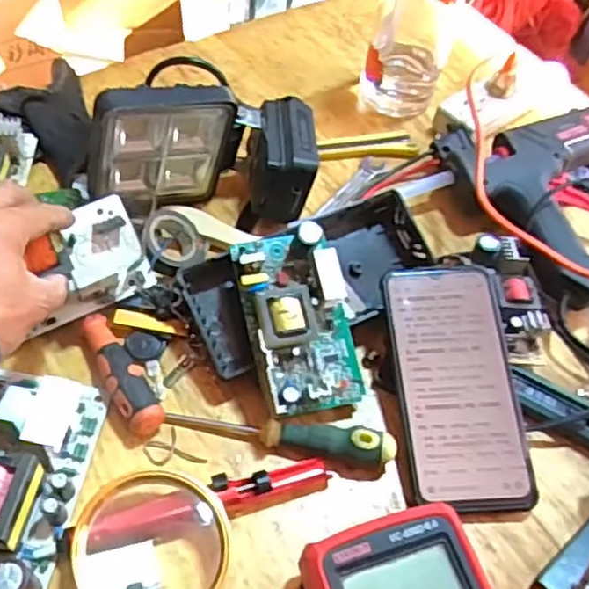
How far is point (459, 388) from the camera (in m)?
0.44
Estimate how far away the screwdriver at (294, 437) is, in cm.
43.7
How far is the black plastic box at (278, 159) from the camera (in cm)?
54.0
